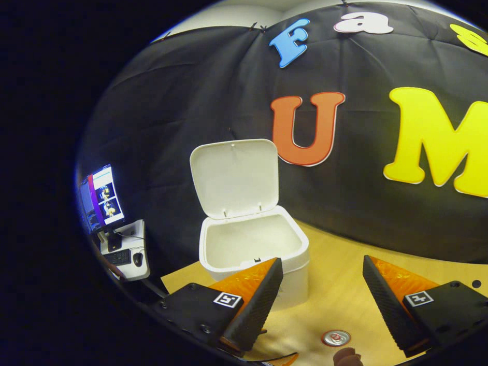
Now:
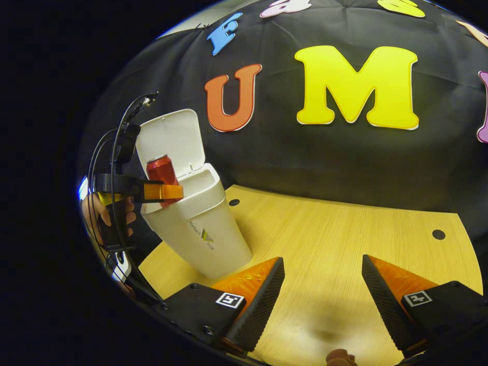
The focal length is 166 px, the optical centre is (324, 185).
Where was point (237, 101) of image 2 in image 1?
[312, 133]
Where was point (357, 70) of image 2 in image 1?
[455, 127]
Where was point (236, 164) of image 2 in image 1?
[300, 201]
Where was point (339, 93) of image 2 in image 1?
[434, 152]
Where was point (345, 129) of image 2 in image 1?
[430, 190]
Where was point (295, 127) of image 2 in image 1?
[376, 177]
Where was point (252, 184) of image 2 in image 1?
[312, 222]
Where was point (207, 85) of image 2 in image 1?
[275, 104]
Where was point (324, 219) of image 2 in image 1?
hidden
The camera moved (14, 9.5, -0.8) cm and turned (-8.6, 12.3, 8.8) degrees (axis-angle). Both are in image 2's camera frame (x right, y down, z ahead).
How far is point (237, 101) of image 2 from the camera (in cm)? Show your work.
Match in image 1: (312, 133)
Lens distortion: too large to triangulate
Estimated depth ≈ 48.6 cm
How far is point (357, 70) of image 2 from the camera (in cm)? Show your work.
Match in image 1: (455, 127)
Lens distortion: too large to triangulate
Estimated depth ≈ 34.0 cm
